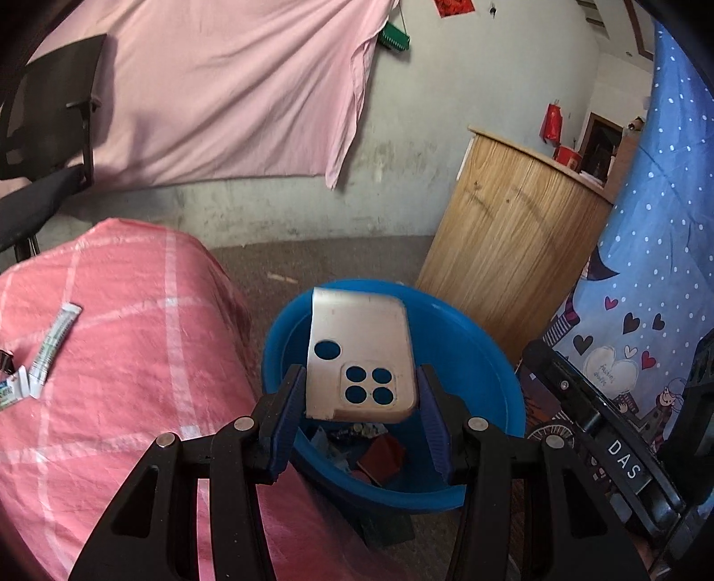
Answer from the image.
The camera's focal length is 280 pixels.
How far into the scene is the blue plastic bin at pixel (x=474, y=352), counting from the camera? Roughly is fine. 32 centimeters
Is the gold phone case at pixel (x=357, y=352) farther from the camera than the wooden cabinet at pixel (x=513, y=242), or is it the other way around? The wooden cabinet
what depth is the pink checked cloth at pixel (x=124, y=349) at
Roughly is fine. 12 centimeters
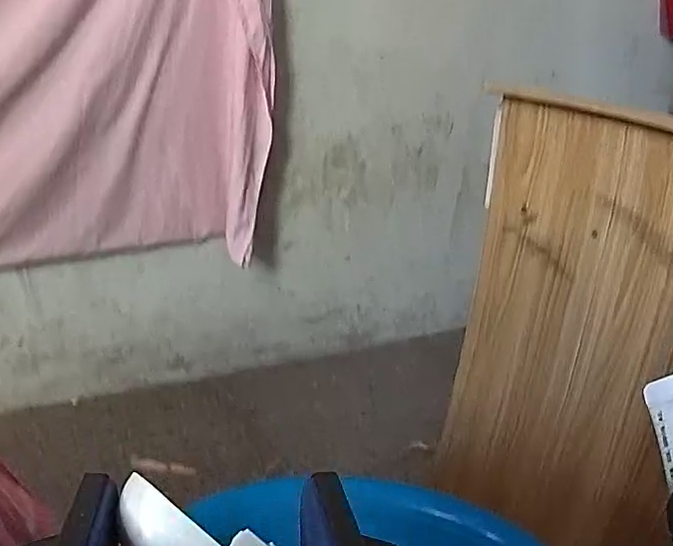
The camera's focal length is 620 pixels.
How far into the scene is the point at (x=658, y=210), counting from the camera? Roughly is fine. 53 centimeters
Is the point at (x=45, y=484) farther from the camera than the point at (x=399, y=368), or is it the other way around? The point at (x=399, y=368)
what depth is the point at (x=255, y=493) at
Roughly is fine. 34 centimeters
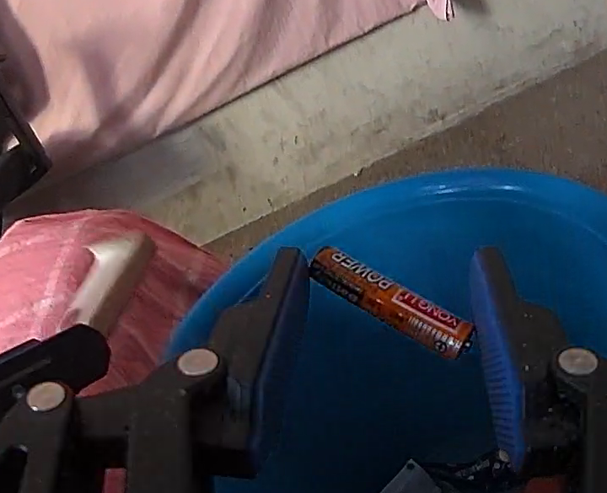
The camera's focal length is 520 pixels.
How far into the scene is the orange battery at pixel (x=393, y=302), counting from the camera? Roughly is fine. 11 centimeters
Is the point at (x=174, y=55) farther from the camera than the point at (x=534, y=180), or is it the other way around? The point at (x=174, y=55)
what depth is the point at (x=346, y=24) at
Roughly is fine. 111 centimeters
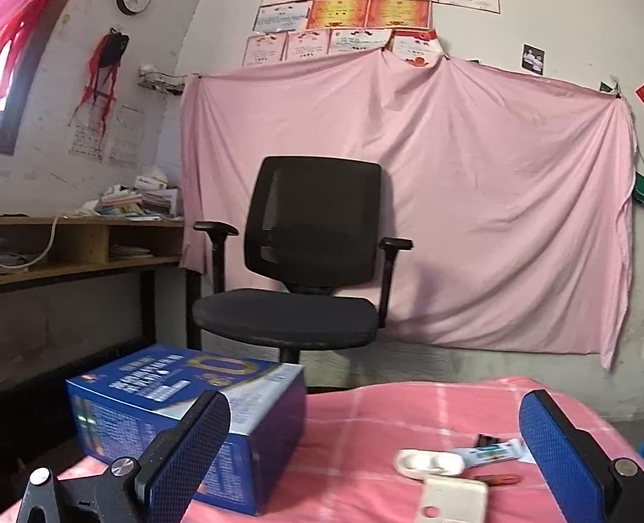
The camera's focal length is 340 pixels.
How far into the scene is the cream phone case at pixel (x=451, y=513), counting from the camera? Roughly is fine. 18 centimeters
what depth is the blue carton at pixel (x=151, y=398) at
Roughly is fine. 22 centimeters
